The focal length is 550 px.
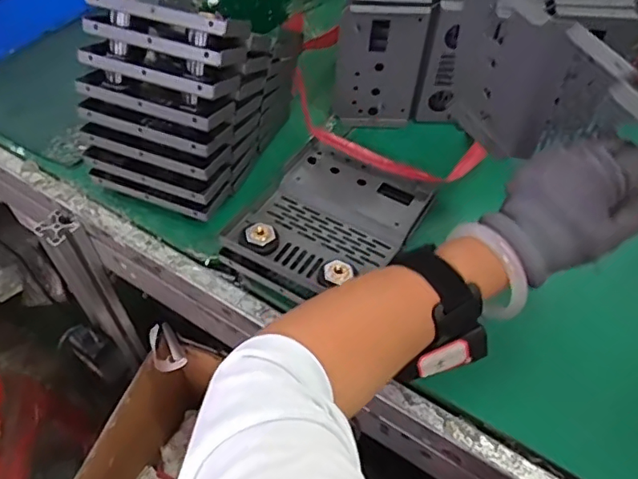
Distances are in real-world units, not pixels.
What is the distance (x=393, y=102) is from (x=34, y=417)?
2.332ft

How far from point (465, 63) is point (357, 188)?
17.0 cm

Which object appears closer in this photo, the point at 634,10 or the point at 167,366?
the point at 634,10

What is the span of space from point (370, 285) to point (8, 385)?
69.5 cm

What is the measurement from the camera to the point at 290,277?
0.51m

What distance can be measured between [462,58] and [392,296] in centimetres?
27.2

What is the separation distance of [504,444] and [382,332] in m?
0.21

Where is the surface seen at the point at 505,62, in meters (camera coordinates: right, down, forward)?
(0.153, -0.145, 0.464)

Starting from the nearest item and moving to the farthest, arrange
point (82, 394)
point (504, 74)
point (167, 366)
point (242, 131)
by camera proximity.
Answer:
point (504, 74)
point (242, 131)
point (167, 366)
point (82, 394)

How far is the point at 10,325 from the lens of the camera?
136.9 cm

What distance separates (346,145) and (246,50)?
151 millimetres

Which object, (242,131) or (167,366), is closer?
(242,131)

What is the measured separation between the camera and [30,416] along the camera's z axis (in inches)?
32.26

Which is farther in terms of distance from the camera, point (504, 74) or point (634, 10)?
point (634, 10)

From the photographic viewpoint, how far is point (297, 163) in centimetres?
62.6

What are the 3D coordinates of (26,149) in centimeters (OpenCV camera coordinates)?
(-35.3, -10.9, 65.9)

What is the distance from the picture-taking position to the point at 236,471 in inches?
8.83

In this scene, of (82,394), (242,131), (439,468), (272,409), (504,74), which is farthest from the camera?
(82,394)

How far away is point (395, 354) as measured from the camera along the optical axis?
34.5cm

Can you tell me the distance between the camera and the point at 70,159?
25.67 inches

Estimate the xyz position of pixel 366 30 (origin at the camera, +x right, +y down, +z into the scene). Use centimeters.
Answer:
(5.2, -22.9, 61.4)

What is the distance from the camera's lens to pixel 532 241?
1.152 ft

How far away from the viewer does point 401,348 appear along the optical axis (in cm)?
34.5
